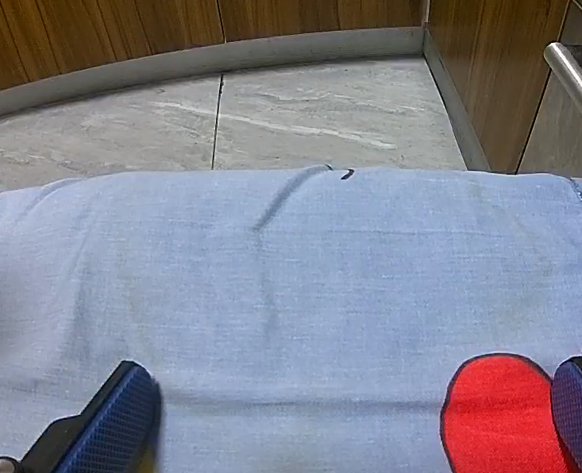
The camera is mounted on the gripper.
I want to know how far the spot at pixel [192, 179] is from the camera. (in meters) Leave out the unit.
0.147

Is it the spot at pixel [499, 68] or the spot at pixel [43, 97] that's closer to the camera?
spot at pixel [499, 68]

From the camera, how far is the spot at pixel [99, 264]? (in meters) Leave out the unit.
0.130

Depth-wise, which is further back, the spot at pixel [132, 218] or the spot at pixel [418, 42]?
spot at pixel [418, 42]

